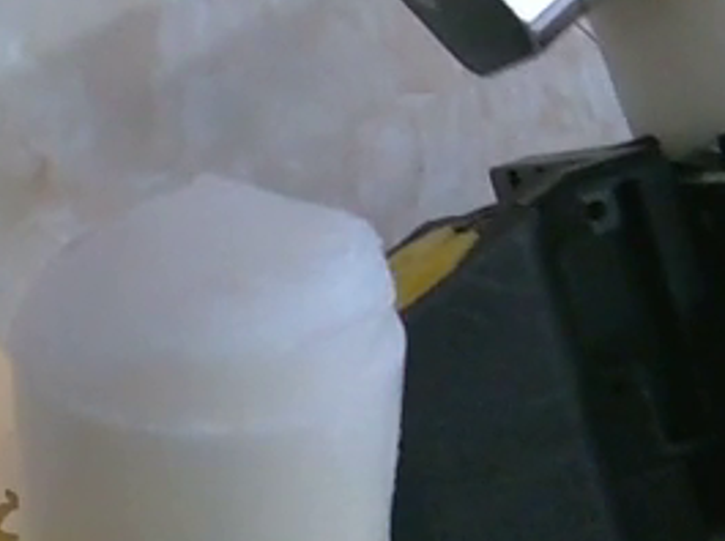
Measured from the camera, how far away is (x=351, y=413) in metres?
0.062

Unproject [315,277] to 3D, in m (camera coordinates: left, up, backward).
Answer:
(0.003, 0.000, -0.062)

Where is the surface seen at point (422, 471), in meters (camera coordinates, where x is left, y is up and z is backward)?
(-0.008, -0.028, -0.153)

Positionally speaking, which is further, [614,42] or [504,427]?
[614,42]

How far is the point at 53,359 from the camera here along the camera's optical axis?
0.059 metres

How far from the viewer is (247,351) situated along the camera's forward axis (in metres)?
0.058

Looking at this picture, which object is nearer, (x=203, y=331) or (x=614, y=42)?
(x=203, y=331)

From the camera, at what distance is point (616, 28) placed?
0.595ft

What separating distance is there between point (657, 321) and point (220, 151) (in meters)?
0.154

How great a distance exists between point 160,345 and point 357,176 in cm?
27.4

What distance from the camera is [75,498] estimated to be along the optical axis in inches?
2.38

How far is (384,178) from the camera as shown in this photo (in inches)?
13.41

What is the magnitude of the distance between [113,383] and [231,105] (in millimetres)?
248

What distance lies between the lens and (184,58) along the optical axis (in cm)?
29.0

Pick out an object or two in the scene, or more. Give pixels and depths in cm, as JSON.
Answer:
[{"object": "glue stick", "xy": [209, 471], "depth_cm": 5.9}]

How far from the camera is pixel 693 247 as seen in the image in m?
0.164

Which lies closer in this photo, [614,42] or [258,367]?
[258,367]
